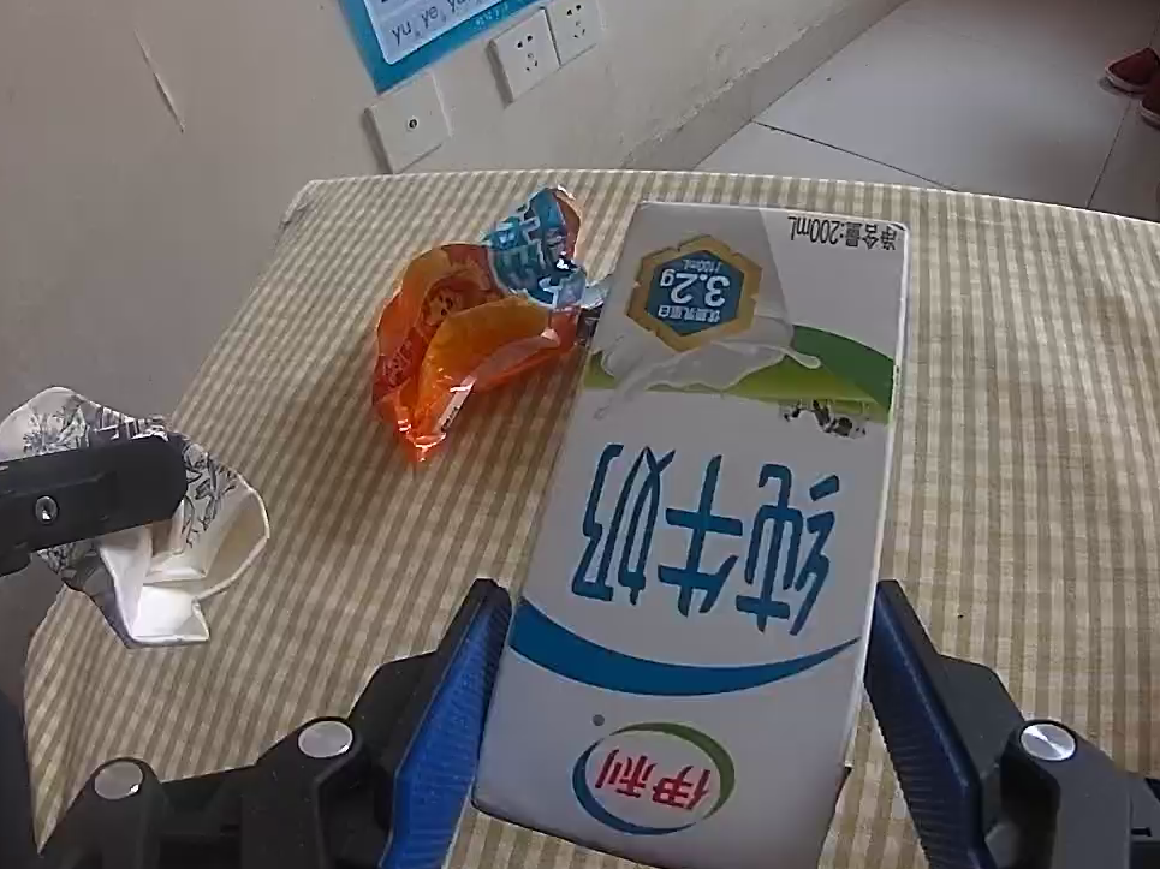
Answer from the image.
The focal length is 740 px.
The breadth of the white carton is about 5 cm.
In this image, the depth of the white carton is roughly 9 cm.
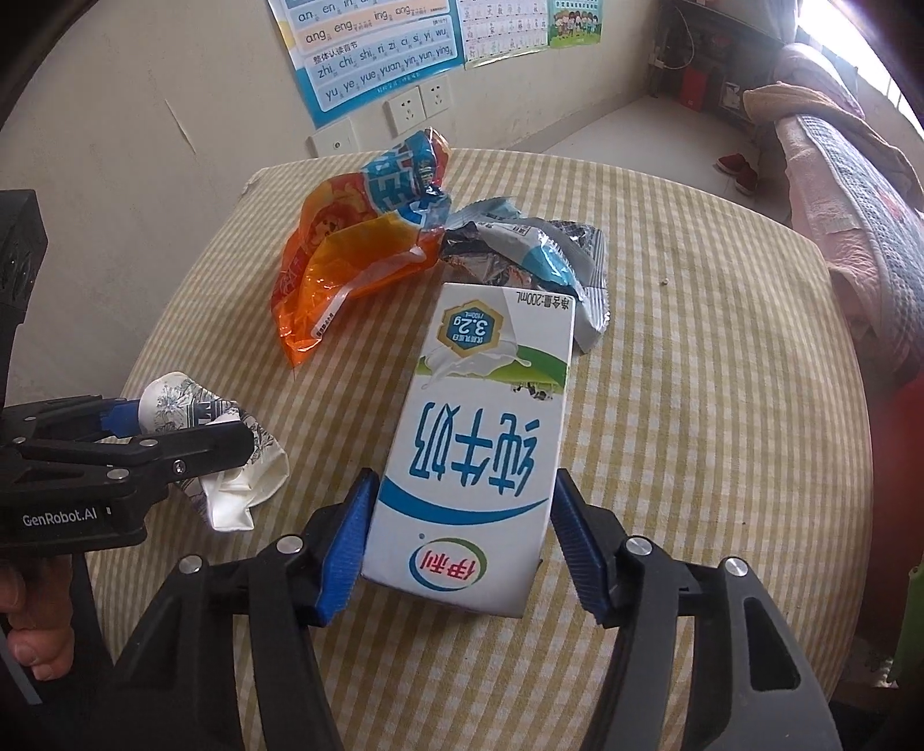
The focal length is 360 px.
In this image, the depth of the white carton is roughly 10 cm.
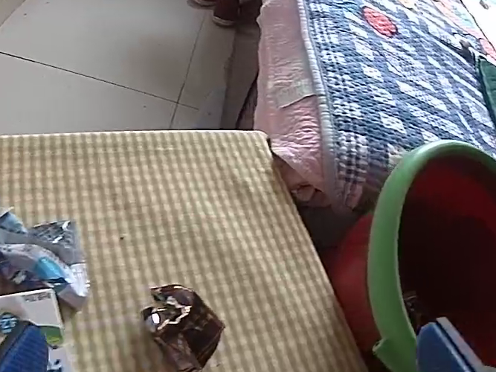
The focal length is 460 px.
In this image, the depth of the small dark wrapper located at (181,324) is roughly 31 cm.
